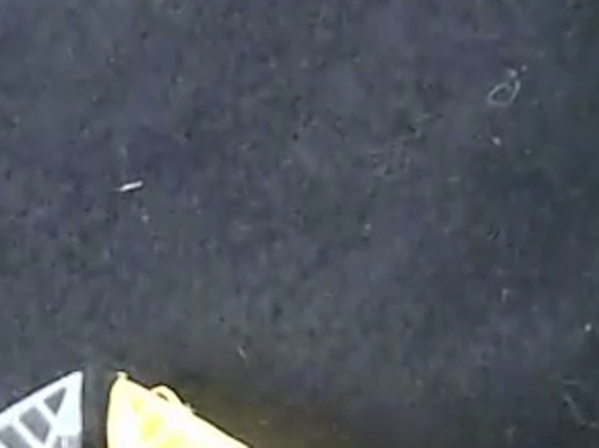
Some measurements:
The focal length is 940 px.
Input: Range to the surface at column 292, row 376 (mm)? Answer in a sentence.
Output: From where the picture was taken, the surface at column 292, row 376 is about 134 mm away.
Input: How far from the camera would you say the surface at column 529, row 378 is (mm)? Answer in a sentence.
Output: The distance between the lens and the surface at column 529, row 378 is 138 mm.
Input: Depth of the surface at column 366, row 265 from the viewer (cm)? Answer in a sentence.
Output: The surface at column 366, row 265 has a depth from the camera of 13.6 cm.
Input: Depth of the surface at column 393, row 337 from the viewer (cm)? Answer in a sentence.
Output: The surface at column 393, row 337 has a depth from the camera of 13.6 cm.
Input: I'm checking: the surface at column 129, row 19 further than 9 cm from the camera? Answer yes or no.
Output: Yes
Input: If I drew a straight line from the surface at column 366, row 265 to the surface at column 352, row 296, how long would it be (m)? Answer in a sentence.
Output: The distance of the surface at column 366, row 265 from the surface at column 352, row 296 is about 0.005 m.
